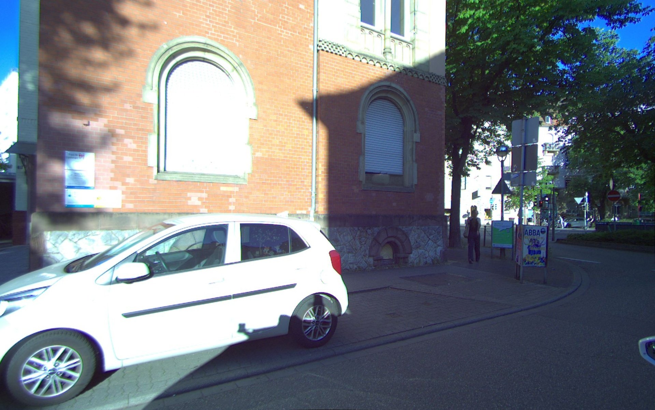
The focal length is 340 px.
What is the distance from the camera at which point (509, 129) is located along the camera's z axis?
8.17 m

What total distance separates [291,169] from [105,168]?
11.9 ft

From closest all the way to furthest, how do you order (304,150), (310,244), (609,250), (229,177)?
(310,244), (229,177), (304,150), (609,250)

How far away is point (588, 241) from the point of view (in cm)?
1826

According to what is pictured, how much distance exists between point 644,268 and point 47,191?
14.0m

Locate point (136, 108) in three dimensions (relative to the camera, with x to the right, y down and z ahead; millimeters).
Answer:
(-3597, -1754, 6235)

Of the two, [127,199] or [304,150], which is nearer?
[127,199]

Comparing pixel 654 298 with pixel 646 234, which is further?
pixel 646 234

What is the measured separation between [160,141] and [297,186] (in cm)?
298

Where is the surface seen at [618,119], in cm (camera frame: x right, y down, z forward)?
(1526, -445, 1778)

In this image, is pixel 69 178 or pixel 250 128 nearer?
pixel 69 178

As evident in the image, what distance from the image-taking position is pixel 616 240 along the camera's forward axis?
55.4ft

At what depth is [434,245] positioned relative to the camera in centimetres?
982

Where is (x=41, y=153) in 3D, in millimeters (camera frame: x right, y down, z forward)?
(-4750, -855, 5533)

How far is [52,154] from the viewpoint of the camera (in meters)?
5.61

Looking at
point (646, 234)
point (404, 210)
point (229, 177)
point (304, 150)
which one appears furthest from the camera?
point (646, 234)

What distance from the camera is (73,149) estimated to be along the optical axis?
575 centimetres

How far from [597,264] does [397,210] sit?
6510 millimetres

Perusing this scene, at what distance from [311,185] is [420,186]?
3.44 meters

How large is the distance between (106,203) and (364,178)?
5.76 metres

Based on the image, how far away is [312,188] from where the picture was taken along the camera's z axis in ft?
26.3

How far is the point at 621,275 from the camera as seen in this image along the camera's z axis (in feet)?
27.6

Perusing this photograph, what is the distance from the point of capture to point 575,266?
985 centimetres
